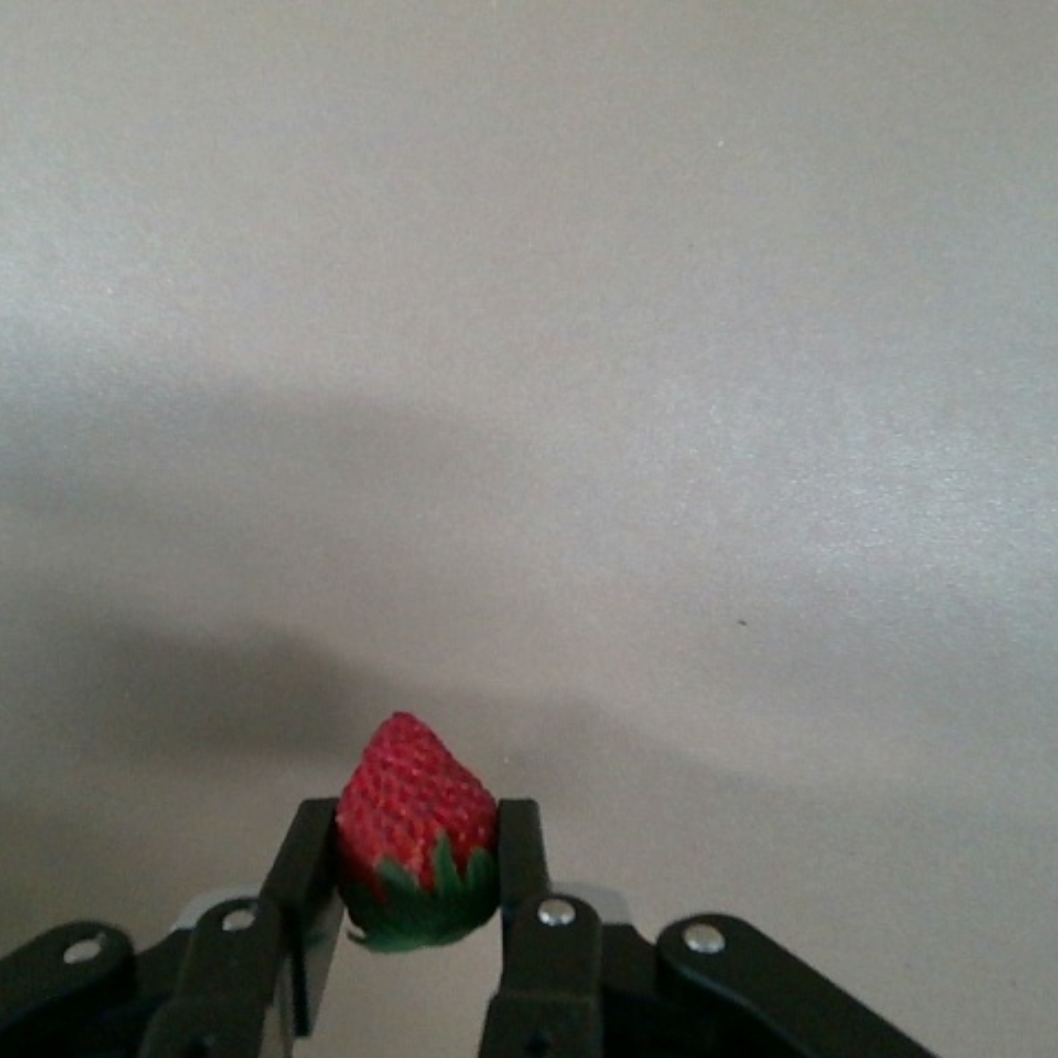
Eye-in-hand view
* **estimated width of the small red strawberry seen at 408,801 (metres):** 0.03
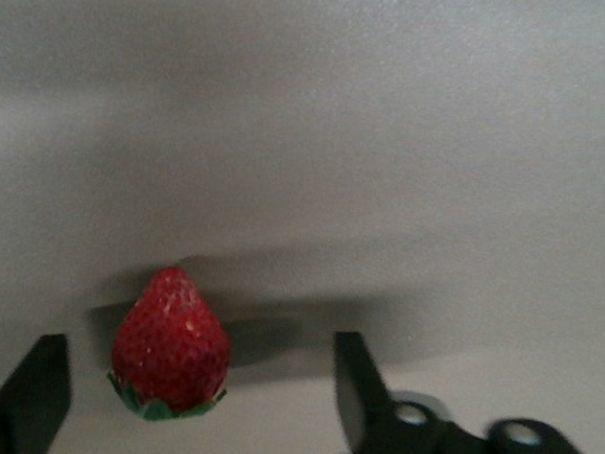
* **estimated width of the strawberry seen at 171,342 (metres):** 0.03
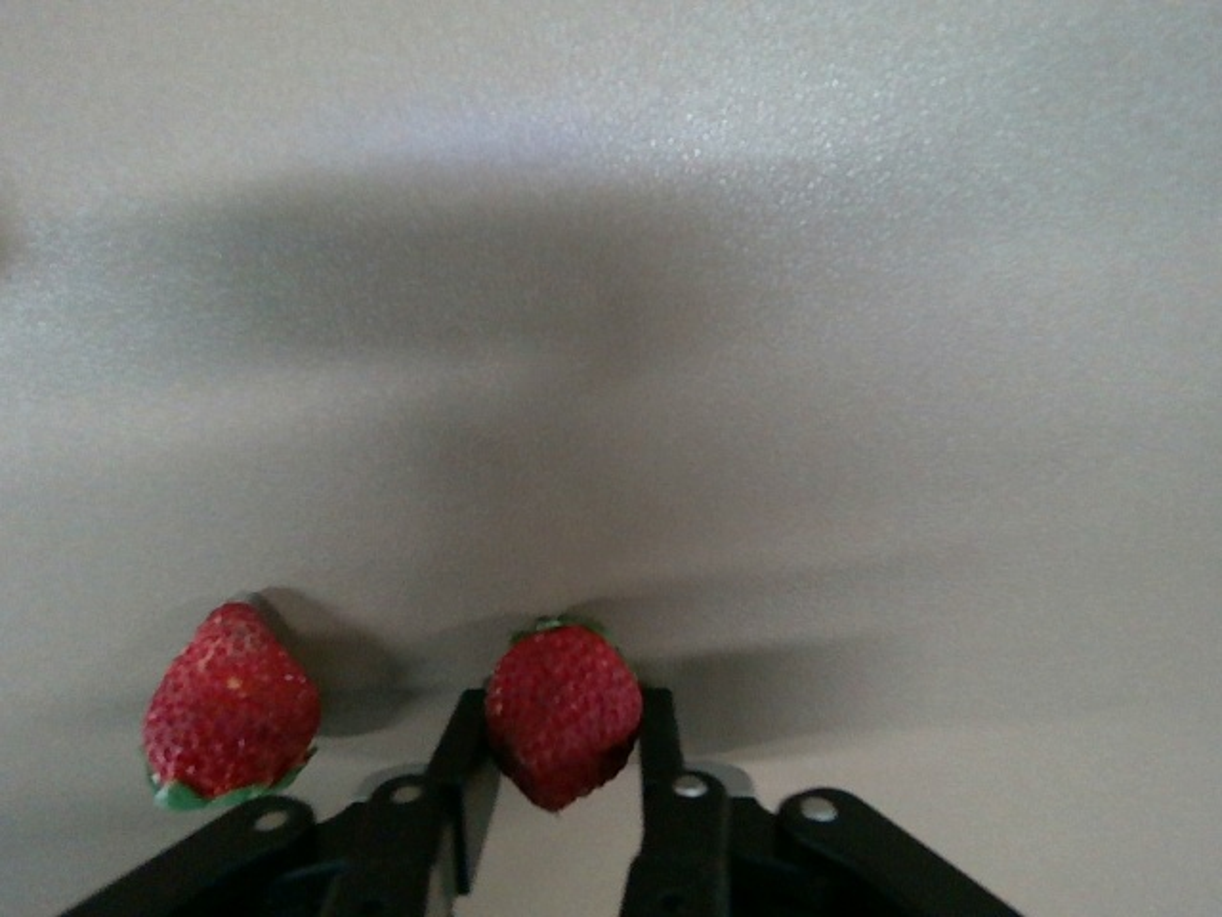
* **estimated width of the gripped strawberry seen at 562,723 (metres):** 0.03
